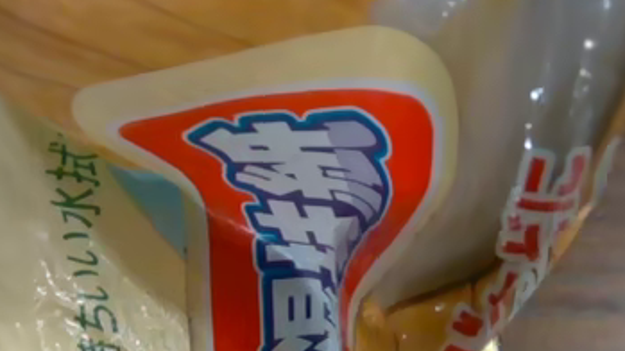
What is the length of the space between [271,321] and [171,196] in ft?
0.10

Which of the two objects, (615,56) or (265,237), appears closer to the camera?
(615,56)

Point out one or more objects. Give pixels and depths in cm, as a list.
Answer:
- snack packet (274, 228): 11.2 cm

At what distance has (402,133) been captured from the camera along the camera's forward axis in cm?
9.9

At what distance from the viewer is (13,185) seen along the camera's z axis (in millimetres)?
129

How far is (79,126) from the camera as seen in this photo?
0.12 m

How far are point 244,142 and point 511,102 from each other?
1.86 inches

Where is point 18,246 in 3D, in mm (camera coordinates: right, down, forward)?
(-62, 15, 131)

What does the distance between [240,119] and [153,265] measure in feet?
0.13

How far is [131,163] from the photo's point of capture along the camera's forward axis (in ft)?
0.39

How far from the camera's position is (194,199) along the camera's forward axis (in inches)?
4.59

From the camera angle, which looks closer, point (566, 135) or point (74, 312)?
point (566, 135)

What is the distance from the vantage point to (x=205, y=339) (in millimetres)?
124

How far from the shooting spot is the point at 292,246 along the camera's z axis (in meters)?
0.11

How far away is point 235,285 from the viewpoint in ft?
0.39

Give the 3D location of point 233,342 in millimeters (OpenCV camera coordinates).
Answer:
(-16, 35, 122)

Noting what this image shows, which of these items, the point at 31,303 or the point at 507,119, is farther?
the point at 31,303

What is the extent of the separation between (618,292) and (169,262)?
0.09m
